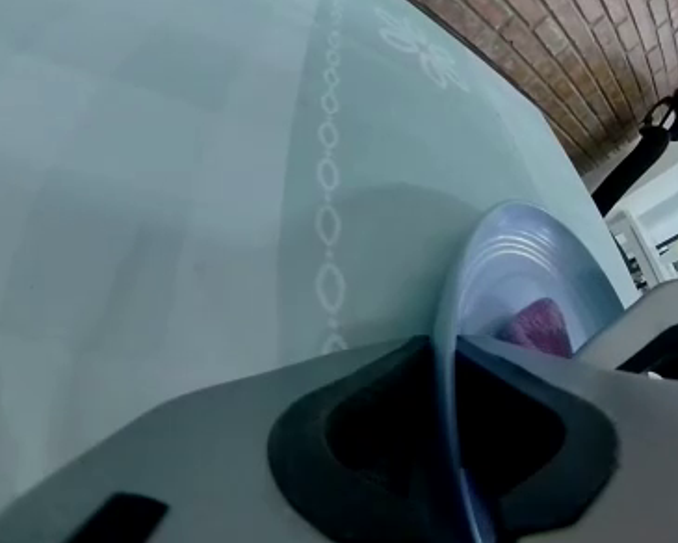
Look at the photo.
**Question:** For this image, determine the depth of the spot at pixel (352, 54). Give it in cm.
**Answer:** 18.4

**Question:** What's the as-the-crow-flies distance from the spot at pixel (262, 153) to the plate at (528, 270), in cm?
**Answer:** 16.8

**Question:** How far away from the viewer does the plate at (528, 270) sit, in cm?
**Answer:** 15.3

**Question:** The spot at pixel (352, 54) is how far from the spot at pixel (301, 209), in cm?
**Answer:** 15.6

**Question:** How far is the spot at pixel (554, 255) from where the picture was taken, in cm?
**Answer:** 15.7

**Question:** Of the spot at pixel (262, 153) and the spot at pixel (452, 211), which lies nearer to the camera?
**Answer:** spot at pixel (262, 153)

